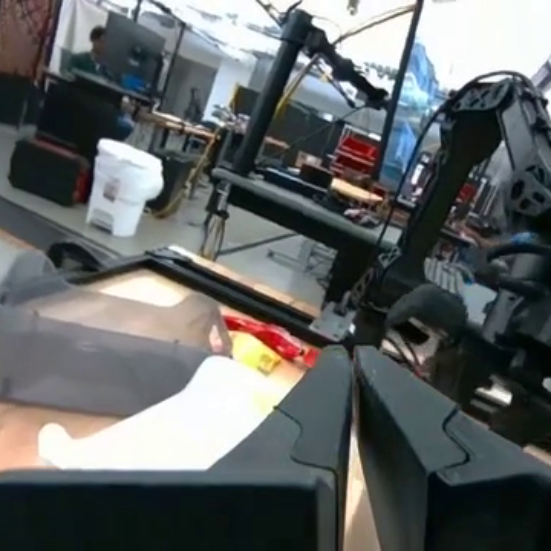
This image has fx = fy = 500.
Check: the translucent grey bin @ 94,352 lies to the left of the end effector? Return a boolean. True
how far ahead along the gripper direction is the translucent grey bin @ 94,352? 9.9 inches.
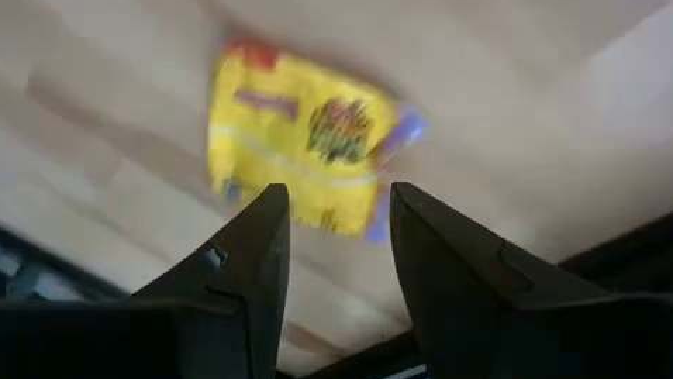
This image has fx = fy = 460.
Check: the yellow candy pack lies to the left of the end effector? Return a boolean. True
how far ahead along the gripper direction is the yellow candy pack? 2.4 inches.
